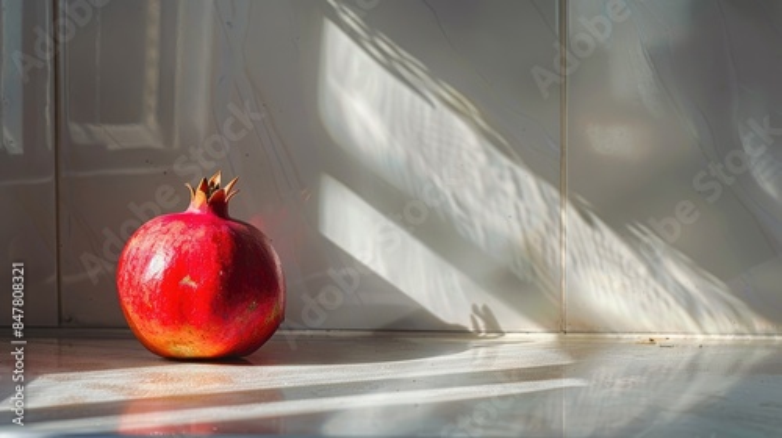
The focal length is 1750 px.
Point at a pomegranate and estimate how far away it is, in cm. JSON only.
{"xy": [200, 280], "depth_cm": 95.7}
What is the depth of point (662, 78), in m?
1.081
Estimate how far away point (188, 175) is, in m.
1.101
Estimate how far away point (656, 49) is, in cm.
108.2
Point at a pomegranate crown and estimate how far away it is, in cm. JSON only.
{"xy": [211, 194], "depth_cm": 99.5}
